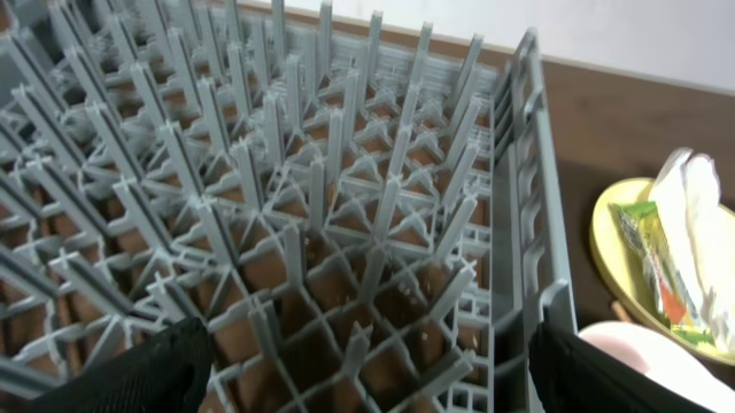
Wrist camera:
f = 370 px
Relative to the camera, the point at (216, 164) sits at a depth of 33.9 cm.
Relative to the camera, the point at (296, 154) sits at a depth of 36.5 cm.
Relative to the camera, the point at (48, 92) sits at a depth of 33.5 cm.
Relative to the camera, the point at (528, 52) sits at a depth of 38.3 cm.
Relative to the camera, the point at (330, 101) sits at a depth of 42.3 cm.
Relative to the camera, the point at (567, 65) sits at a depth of 55.0 cm.
